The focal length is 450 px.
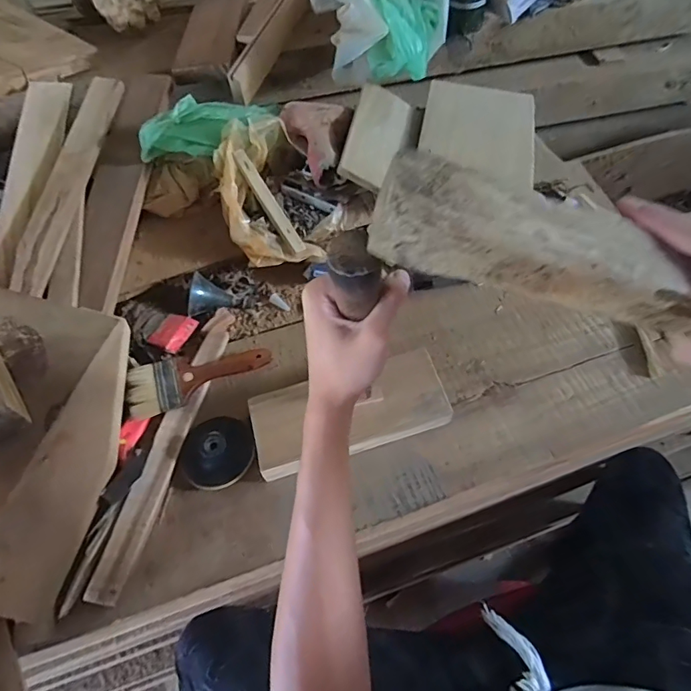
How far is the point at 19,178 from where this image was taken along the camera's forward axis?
691 mm

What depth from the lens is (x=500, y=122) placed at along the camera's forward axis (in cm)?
73.6

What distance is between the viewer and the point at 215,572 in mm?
521

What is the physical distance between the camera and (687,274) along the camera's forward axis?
0.826ft

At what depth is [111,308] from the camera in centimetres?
64.7

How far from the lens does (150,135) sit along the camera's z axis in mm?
711

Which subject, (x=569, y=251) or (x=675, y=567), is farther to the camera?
(x=675, y=567)

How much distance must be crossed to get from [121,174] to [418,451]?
0.62 m

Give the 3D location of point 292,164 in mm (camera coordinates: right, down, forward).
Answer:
(-89, -307, 756)

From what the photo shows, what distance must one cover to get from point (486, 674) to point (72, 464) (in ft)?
1.70

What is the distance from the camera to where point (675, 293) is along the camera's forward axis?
24.9cm

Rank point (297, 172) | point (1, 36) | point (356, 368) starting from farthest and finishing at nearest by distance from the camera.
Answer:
1. point (1, 36)
2. point (297, 172)
3. point (356, 368)

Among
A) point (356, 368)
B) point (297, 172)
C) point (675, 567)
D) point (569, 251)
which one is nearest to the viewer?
point (569, 251)

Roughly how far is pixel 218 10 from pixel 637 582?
4.116ft

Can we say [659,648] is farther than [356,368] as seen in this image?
Yes

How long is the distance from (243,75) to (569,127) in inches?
32.86

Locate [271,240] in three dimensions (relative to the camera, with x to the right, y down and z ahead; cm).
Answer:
(-10.8, -15.6, 66.7)

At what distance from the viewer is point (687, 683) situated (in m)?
0.49

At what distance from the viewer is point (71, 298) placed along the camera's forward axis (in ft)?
2.04

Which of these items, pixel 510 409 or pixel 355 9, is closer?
pixel 510 409

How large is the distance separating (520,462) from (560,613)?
199 millimetres

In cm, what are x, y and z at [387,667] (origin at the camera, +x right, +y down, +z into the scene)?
(4.8, 36.4, 52.8)

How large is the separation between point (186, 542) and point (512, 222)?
0.50m
